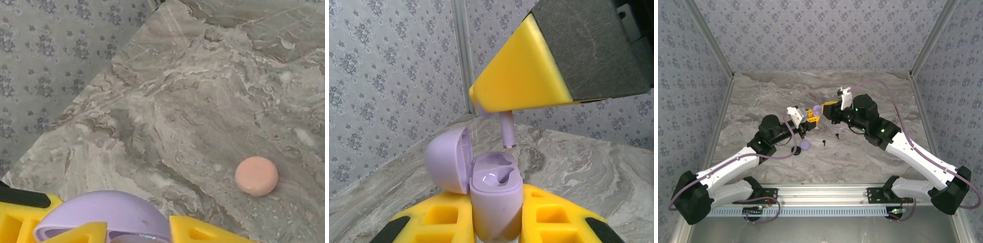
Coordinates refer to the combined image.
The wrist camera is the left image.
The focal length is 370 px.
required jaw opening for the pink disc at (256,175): 5 cm
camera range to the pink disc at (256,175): 43 cm
